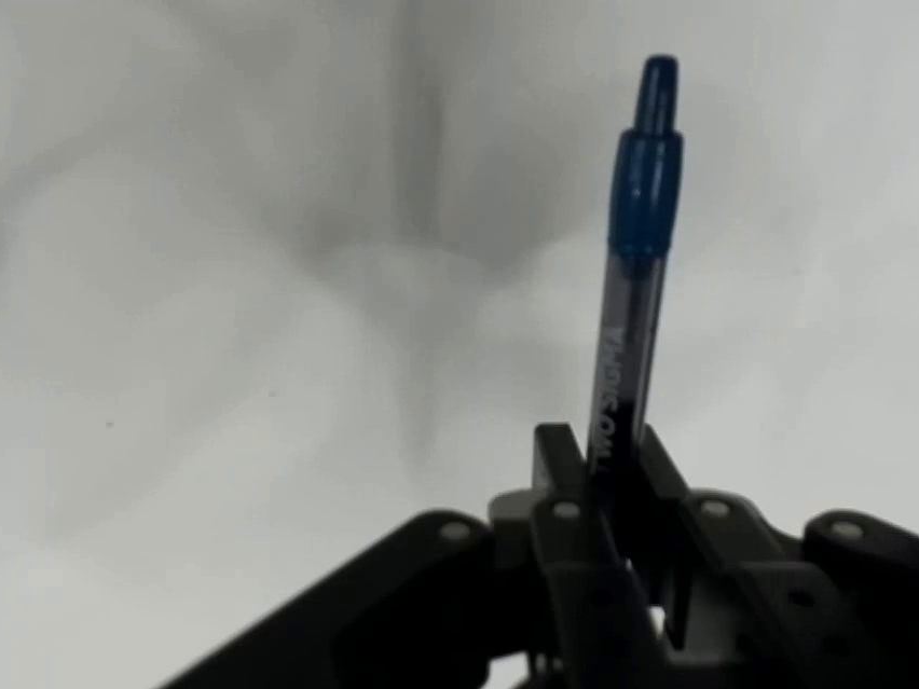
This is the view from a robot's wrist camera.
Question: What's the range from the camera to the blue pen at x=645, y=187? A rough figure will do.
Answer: Approx. 13 cm

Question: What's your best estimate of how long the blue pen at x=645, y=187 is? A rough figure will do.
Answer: Approx. 8 cm

